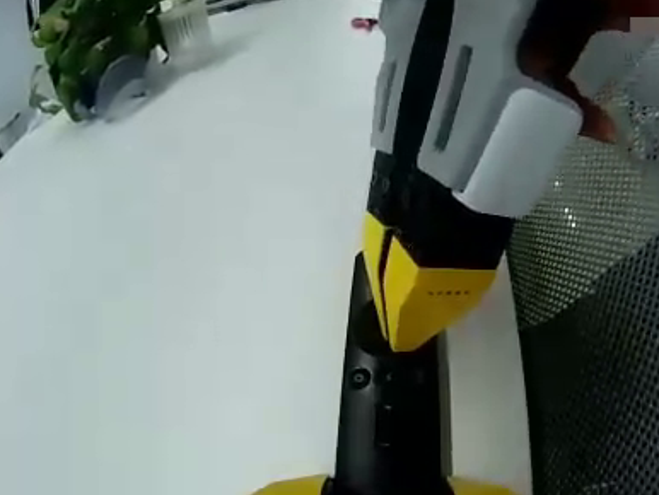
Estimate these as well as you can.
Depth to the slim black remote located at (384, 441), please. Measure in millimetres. I'd estimate 104 millimetres.
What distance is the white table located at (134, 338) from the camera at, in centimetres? 18 centimetres or so.
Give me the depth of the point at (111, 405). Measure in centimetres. 15 centimetres from the camera.
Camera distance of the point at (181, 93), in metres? I'd say 0.46 metres.
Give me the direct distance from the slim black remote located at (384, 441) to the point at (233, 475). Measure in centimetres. Around 7 centimetres, point to point.
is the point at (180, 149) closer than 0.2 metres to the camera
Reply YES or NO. NO.
